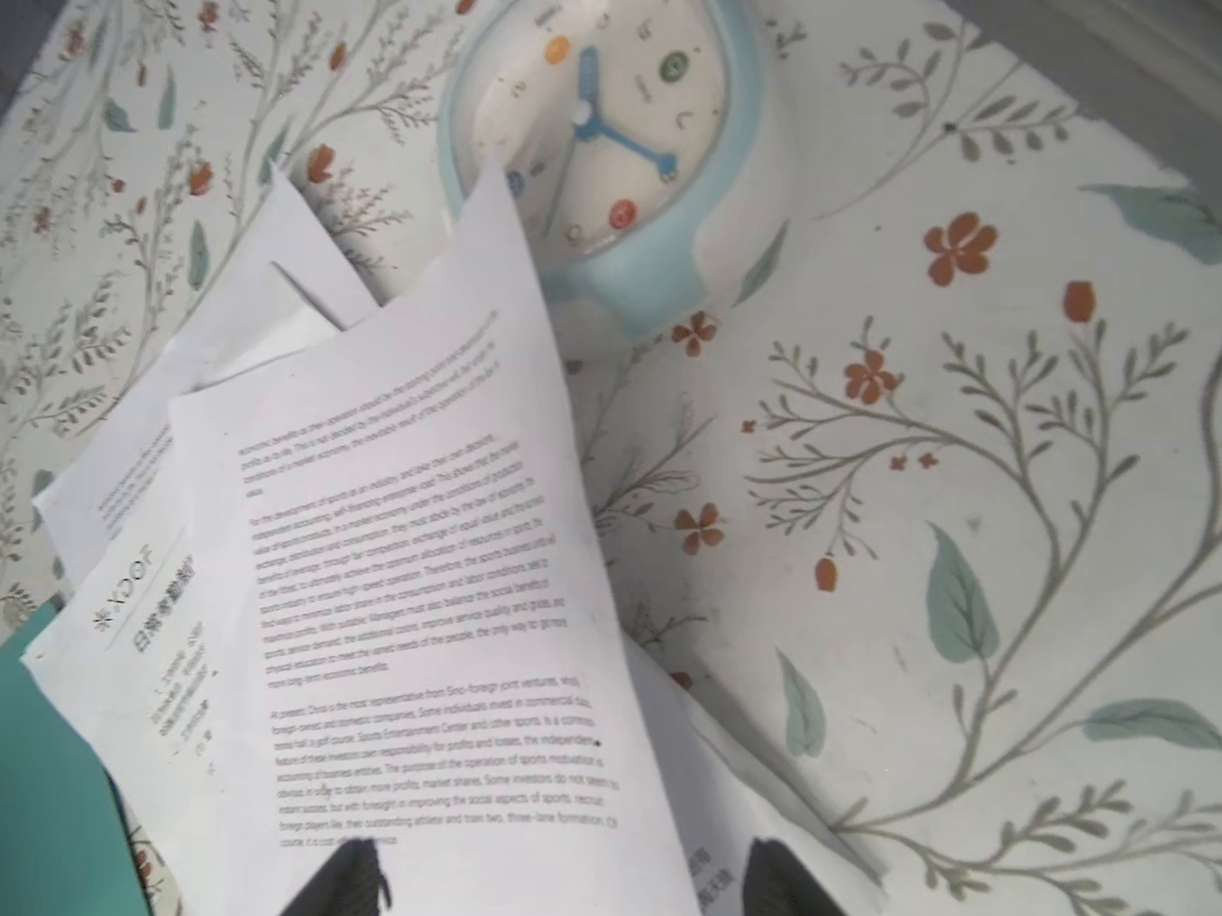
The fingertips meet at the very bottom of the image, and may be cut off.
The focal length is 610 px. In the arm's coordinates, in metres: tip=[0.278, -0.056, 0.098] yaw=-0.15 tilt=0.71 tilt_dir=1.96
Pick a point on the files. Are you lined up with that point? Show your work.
Files: at (442, 600)
Spot straight below the gripper: (679, 753)
Gap right in the image ~ -0.081 m
Gap up in the image ~ 0.041 m
Image right, in the arm's axes = (cos(yaw), sin(yaw)) = (cos(-0.15), sin(-0.15)) = (0.989, -0.149)
Image up, in the arm's axes = (-sin(yaw), cos(yaw)) = (0.149, 0.989)
Move = gap right * image right + gap up * image up = -0.081 * (0.989, -0.149) + 0.041 * (0.149, 0.989) = (-0.074, 0.053) m
Goal = tip + move = (0.278, -0.056) + (-0.074, 0.053) = (0.204, -0.003) m
Length of the move = sqrt((-0.074)**2 + 0.053**2) = 0.091 m
Lined up (within 0.02 m)? 0.091 >= 0.02, so no
